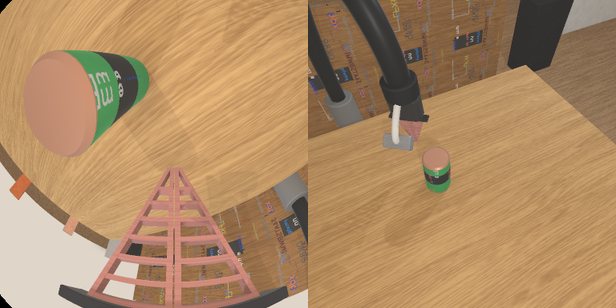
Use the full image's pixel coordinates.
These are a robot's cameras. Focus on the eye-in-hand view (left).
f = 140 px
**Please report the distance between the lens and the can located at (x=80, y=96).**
~5.2 cm

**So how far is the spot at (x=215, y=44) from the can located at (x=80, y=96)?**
~15.3 cm

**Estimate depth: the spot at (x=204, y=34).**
~10.7 cm

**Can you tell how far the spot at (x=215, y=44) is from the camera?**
~11.1 cm

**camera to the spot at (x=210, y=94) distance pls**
~14.7 cm

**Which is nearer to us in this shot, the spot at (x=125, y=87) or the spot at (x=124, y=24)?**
The spot at (x=125, y=87)

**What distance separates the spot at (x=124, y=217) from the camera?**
~35.1 cm

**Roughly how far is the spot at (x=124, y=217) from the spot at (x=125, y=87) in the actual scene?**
~34.9 cm

